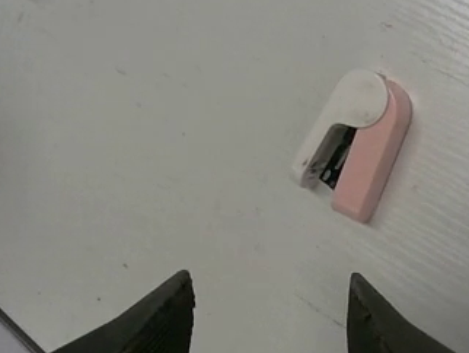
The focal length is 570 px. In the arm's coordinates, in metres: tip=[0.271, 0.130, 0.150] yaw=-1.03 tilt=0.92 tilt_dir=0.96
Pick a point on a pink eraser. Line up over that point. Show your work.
Pink eraser: at (359, 146)
Spot straight below the gripper: (420, 238)
Gap right in the image ≈ -0.022 m
Gap up in the image ≈ 0.043 m
Image right, in the arm's axes = (cos(yaw), sin(yaw)) = (cos(-1.03), sin(-1.03)) = (0.515, -0.857)
Image up, in the arm's axes = (-sin(yaw), cos(yaw)) = (0.857, 0.515)
Move = gap right * image right + gap up * image up = -0.022 * (0.515, -0.857) + 0.043 * (0.857, 0.515) = (0.026, 0.041) m
Goal = tip + move = (0.271, 0.130) + (0.026, 0.041) = (0.297, 0.171) m
Length of the move = sqrt(0.026^2 + 0.041^2) = 0.049 m
Lined up to begin with (within 0.02 m)? 0.049 >= 0.02, so no
